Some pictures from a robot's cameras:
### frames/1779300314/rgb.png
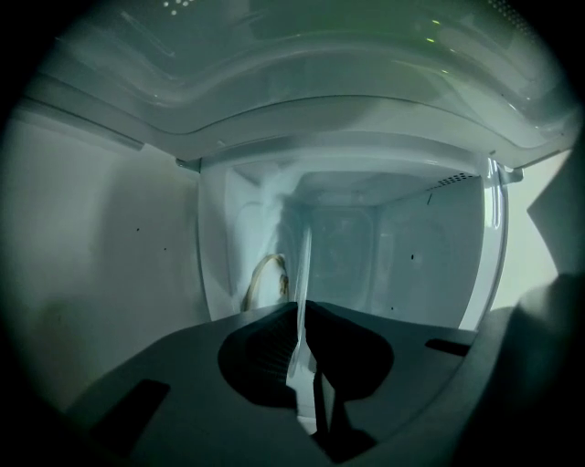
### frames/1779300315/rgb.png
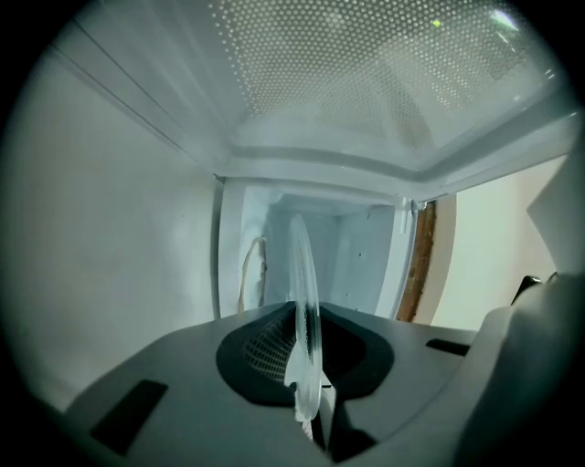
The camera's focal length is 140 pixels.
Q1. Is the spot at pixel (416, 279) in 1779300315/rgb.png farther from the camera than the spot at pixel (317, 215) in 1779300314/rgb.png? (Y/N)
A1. Y

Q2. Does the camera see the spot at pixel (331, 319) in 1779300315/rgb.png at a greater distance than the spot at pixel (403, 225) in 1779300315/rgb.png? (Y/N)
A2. N

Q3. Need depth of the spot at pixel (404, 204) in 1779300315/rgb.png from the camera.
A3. 0.130 meters

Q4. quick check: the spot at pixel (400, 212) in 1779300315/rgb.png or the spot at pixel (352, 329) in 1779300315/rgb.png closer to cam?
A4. the spot at pixel (352, 329) in 1779300315/rgb.png

